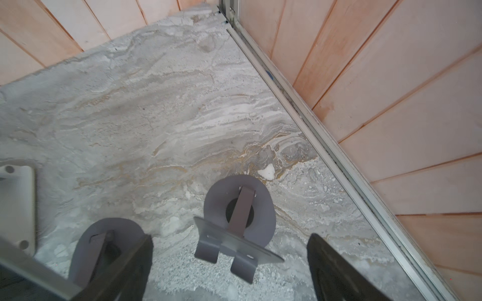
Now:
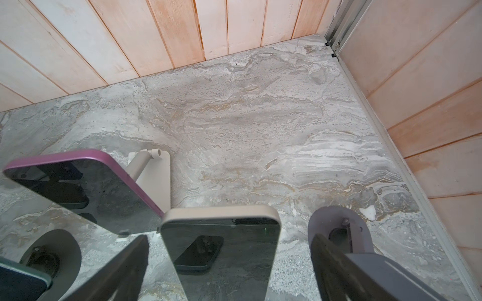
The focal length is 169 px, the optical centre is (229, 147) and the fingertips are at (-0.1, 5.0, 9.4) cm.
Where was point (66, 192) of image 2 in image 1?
out of view
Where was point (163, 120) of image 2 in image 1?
[27, 130]
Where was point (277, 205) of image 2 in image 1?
[167, 193]
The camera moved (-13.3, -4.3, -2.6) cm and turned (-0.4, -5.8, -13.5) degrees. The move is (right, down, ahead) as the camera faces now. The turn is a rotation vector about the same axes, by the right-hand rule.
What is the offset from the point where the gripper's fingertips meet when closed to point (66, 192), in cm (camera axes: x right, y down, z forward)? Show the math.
In image 1: out of view, so can't triangulate
Depth by eye ≈ 13.6 cm
Right of the camera ≈ -13.1 cm
Down from the camera ≈ 3.4 cm
Offset = (right, down, depth) − fingertips = (-13.1, 3.4, 13.6) − (-0.1, 5.0, 9.4) = (-13.0, -1.6, 4.2) cm
Between the fingers? no
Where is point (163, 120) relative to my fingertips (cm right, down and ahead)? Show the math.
In image 1: (27, 130)
Lens distortion: small
Without the rotation = (27, 130) rotated by (0.4, 5.8, 13.5) degrees = (72, 90)
Disparity in x = 72 − 163 = -91 px
Pixels from centre = 72 − 229 = -157 px
Depth = (focal length × move right − pixels from centre × move ahead) / disparity = (169 × (-13.3) − (-157) × (-2.6)) / (-91) = (-2247.7 − 408.2) / (-91) = -2655.9 / (-91) = 29.2 cm
Right of the camera ≈ -11.3 cm
Down from the camera ≈ -4.4 cm
Offset = (right, down, depth) − fingertips = (-11.3, -4.4, 29.2) − (-0.1, 5.0, 9.4) = (-11.2, -9.4, 19.8) cm
Between the fingers? no
